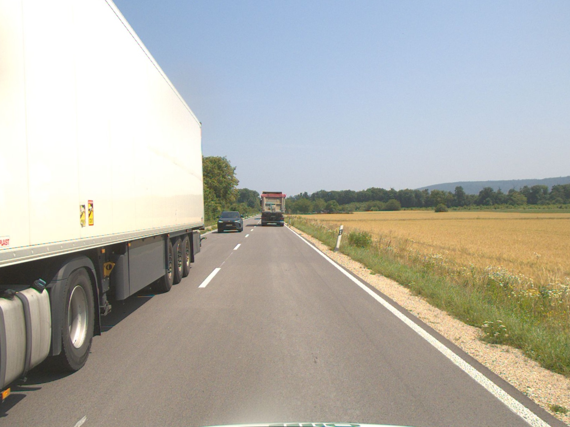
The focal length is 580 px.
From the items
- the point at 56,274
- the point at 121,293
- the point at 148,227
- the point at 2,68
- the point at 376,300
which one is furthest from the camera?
the point at 376,300

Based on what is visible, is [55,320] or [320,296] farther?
[320,296]

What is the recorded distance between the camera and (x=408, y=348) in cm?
660

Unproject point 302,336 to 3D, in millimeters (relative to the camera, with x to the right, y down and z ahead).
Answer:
(212, 1450, 7137)

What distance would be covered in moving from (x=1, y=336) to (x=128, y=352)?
2480 mm

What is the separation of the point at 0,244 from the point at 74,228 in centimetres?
133

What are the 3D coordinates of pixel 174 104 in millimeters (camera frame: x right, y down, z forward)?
(-2242, -2118, 11642)

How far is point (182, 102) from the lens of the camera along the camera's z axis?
12890 millimetres

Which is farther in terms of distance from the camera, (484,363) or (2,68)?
(484,363)

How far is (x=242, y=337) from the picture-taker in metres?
7.11

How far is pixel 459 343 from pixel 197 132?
1031 cm

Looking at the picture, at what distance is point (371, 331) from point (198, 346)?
239cm

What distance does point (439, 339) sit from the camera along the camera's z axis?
707 centimetres

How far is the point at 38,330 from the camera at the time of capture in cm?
454

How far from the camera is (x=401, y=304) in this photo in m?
9.73

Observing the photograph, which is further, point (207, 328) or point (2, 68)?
point (207, 328)

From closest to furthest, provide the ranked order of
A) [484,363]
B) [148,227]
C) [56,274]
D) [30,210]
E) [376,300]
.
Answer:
[30,210] → [56,274] → [484,363] → [148,227] → [376,300]

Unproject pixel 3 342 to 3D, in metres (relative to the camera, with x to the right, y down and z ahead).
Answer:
(-1.95, 0.85, 3.98)

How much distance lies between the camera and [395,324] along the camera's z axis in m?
8.01

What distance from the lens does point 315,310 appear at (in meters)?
9.06

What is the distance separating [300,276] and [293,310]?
4777 mm

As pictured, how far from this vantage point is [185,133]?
1335cm

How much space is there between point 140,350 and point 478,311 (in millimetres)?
5067
